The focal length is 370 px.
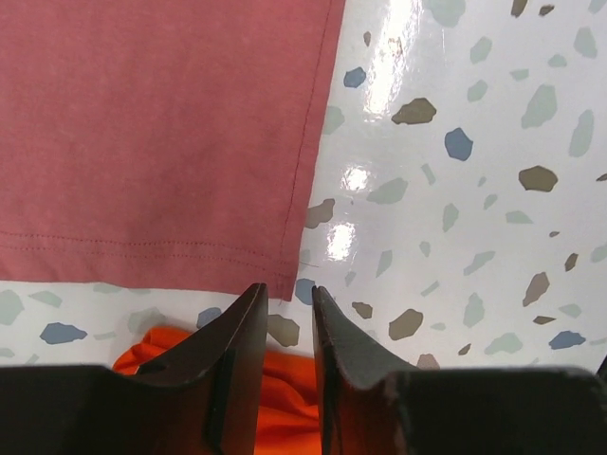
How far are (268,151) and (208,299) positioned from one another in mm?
79

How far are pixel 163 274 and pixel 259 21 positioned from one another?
0.119 m

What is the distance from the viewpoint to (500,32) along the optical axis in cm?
15.4

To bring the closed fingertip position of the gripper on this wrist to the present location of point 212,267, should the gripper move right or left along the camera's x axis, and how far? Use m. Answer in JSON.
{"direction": "left", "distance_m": 0.038}

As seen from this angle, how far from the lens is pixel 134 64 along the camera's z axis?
0.146 metres

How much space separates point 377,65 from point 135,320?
165mm

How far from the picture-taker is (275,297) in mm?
184

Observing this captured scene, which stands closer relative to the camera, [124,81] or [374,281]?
[124,81]

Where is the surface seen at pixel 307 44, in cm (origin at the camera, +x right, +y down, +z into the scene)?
(-0.1, -7.6, 14.9)

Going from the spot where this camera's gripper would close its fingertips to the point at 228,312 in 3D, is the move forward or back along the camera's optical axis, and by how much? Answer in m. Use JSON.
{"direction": "back", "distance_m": 0.039}

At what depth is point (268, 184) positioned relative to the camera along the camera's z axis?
0.546 feet

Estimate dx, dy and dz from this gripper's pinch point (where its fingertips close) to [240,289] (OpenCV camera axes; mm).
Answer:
(-26, 5, 33)

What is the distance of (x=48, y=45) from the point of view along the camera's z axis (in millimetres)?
141

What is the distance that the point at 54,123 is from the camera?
15.0 cm

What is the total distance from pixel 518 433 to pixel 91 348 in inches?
8.15

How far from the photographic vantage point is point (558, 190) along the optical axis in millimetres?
180

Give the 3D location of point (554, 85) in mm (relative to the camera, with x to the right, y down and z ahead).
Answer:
(109, -65, 163)

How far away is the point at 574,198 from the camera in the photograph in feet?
0.599

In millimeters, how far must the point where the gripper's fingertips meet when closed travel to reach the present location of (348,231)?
47

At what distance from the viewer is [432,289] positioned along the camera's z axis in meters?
0.193

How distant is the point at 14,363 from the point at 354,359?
0.648 feet

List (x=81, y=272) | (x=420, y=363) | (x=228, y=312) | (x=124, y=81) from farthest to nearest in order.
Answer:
(x=420, y=363) → (x=81, y=272) → (x=124, y=81) → (x=228, y=312)

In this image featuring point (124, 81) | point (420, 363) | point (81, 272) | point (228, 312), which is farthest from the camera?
point (420, 363)

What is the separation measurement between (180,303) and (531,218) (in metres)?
0.181

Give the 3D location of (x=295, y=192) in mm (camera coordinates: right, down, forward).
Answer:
(-6, -17, 169)

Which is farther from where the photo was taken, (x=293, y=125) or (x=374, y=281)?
(x=374, y=281)

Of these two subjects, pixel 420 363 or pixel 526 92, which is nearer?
pixel 526 92
